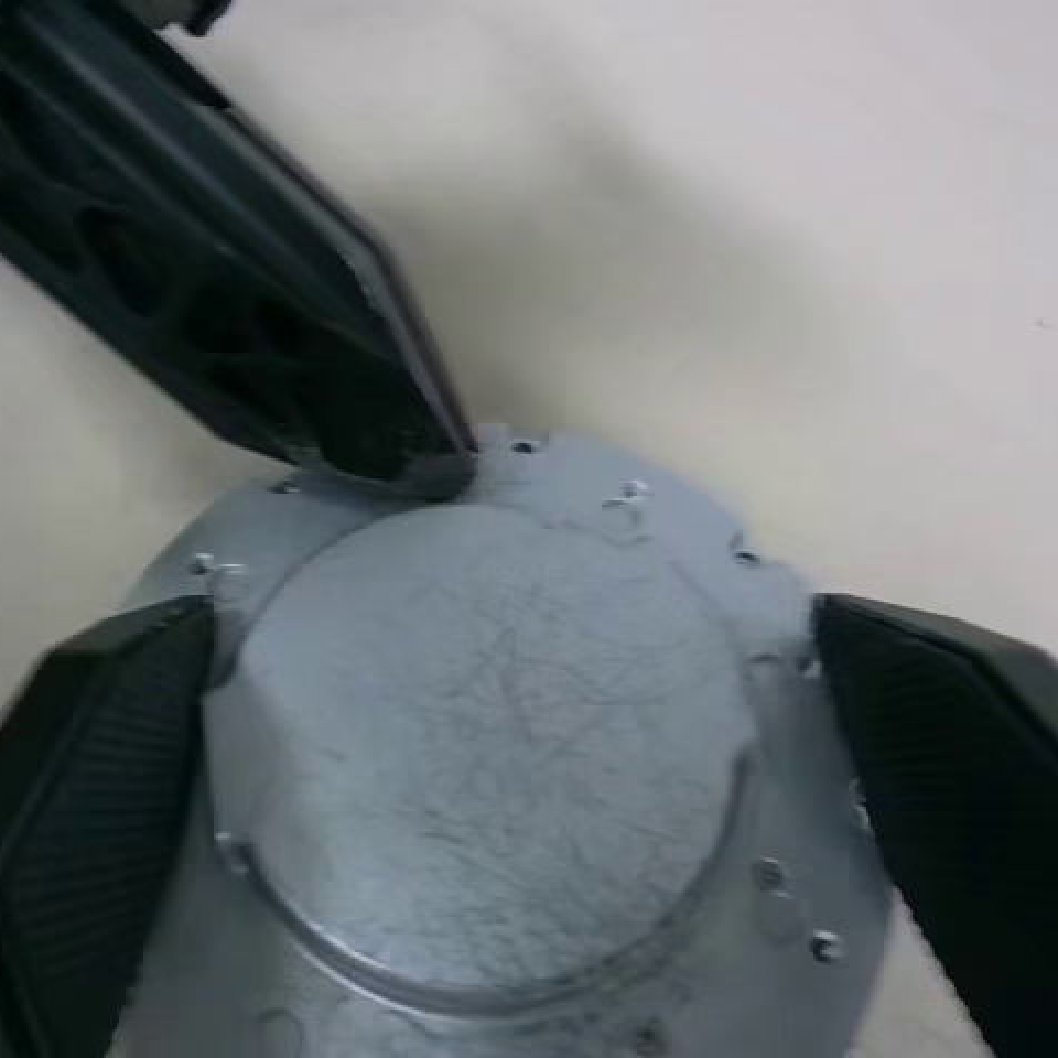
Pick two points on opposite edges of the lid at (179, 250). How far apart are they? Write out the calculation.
Actual size ≈ 2.7 cm
Opposite edges: (106, 339), (269, 142)
Size in the image = sqrt((269 - 106)^2 + (339 - 142)^2) = 256 px
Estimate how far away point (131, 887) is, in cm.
7.4
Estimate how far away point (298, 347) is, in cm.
9.4
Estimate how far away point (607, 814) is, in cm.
8.2
